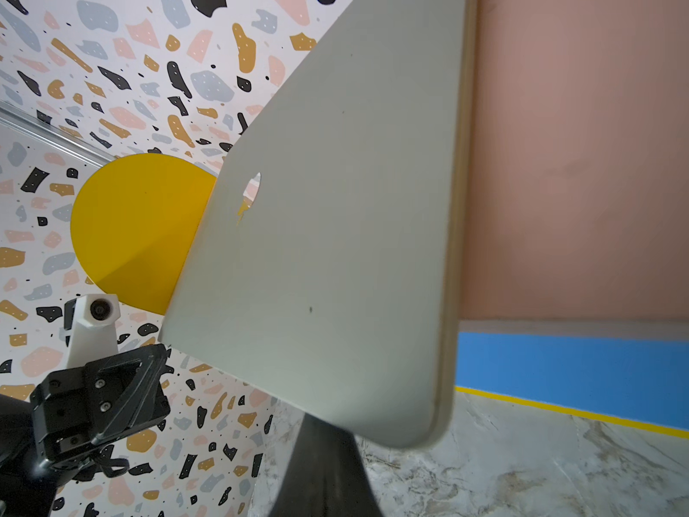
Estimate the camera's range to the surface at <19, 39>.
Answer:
The surface at <19, 39> sits about 38.7 cm away.
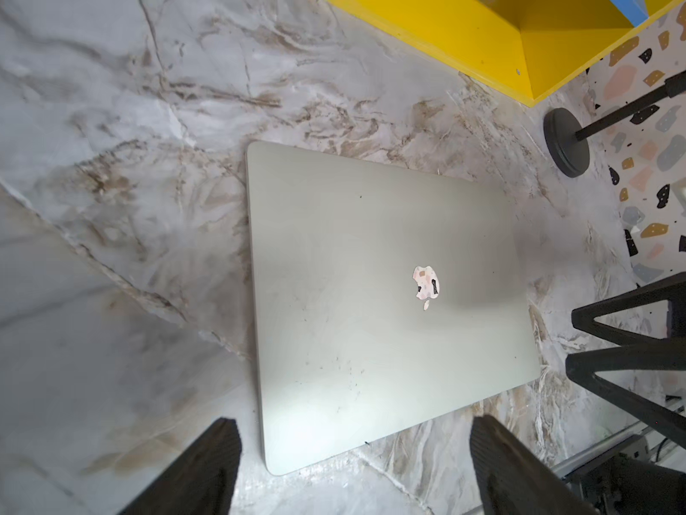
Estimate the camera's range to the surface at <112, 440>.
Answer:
The surface at <112, 440> sits about 15.3 cm away.
